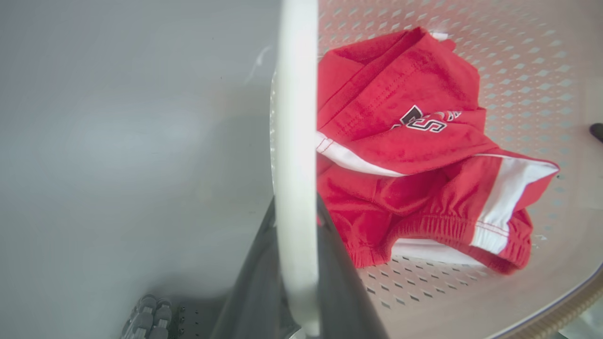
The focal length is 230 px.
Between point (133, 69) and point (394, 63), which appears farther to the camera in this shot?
point (133, 69)

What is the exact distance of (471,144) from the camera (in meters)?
0.19

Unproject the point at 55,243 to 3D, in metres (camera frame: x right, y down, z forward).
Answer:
(-0.360, 0.092, 0.318)

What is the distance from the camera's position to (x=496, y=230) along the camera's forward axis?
0.16 metres

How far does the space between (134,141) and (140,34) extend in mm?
158

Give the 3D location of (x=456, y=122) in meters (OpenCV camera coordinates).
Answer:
(0.135, -0.051, 0.198)

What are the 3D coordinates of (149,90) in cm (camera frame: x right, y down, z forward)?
(-23.0, -13.6, 34.1)

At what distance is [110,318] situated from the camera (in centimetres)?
35.1

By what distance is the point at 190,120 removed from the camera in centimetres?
36.8

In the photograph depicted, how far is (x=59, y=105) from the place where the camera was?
301mm

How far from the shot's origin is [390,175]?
185mm

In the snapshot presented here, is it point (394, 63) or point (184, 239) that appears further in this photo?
point (184, 239)

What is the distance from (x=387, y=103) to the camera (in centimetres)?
20.0

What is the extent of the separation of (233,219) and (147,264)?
153 mm

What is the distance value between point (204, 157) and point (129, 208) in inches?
5.41

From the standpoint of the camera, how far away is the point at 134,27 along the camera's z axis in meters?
0.32

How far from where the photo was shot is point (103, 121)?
0.32 meters

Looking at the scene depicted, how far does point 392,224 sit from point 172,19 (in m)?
0.42

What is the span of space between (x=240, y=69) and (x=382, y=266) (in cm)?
36.3

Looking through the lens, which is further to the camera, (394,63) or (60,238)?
(60,238)

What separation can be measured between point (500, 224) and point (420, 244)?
0.06m
